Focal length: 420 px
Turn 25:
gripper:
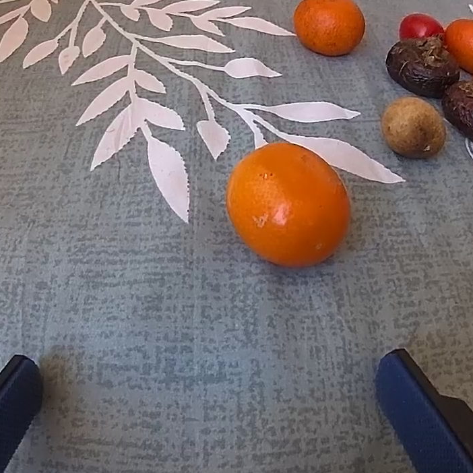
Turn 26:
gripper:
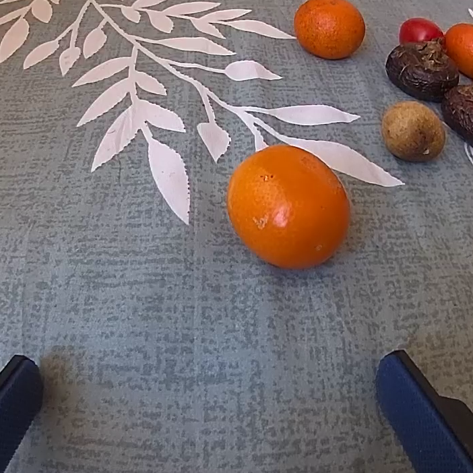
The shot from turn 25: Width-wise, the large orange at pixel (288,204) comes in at 3.9 centimeters.
